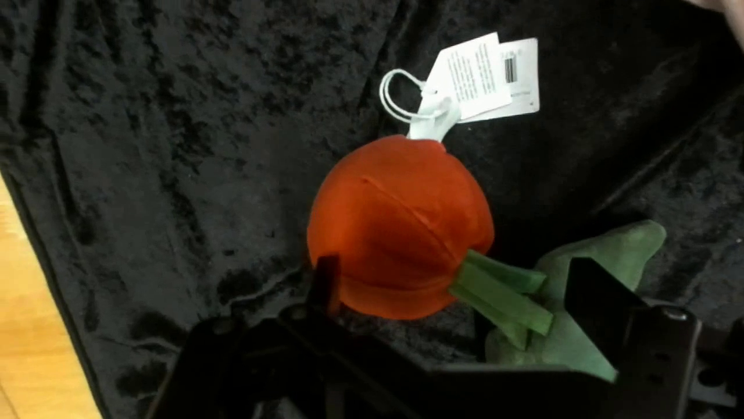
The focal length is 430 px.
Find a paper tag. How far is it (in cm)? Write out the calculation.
Pixel: (466, 77)
Edge pixels: (450, 47), (472, 116)
Size in pixels = √((472 - 450)² + (116 - 47)²) = 72 px
Actual size ≈ 3.3 cm
Depth = focal length · actual size / size in pixels = 430 · 3.3 / 72 = 19.7 cm
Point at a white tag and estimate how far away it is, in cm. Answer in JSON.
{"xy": [518, 53], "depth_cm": 19.3}
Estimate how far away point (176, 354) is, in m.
0.255
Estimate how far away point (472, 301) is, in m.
0.164
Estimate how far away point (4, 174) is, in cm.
22.1
